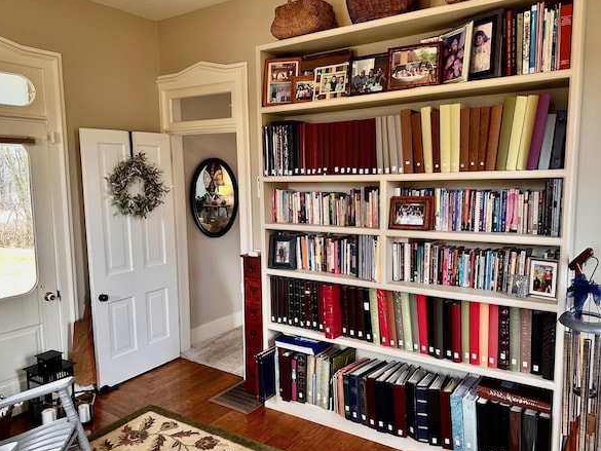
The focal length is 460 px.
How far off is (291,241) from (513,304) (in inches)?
54.9

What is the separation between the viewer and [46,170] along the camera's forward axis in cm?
324

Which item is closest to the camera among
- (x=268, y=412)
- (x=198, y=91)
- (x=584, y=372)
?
(x=584, y=372)

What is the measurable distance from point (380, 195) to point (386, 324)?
2.46 feet

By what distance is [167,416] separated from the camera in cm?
312

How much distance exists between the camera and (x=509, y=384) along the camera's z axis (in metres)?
2.43

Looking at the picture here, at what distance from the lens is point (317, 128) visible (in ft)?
9.35

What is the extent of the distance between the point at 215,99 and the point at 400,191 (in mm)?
2077

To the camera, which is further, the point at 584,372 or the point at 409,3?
the point at 409,3

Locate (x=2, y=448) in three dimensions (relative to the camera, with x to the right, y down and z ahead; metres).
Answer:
(-1.13, 0.85, 1.75)

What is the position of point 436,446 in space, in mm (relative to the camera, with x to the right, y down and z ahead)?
(759, 1235, 2524)

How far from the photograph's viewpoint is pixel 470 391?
7.98 ft

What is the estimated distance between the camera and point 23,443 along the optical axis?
6.61ft

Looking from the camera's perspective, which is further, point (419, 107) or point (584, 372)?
point (419, 107)

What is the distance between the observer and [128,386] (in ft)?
11.8

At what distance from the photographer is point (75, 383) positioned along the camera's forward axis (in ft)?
11.1

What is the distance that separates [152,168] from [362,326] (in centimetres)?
218

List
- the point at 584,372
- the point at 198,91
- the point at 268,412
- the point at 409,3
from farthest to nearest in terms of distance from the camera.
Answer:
1. the point at 198,91
2. the point at 268,412
3. the point at 409,3
4. the point at 584,372

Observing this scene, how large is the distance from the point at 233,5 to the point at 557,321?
9.91 ft

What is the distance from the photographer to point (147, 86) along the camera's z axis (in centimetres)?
393

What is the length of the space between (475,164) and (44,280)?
2.94 metres

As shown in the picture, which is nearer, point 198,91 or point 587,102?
point 587,102

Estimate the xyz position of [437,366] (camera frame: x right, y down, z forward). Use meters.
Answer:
(0.81, 0.84, 2.69)
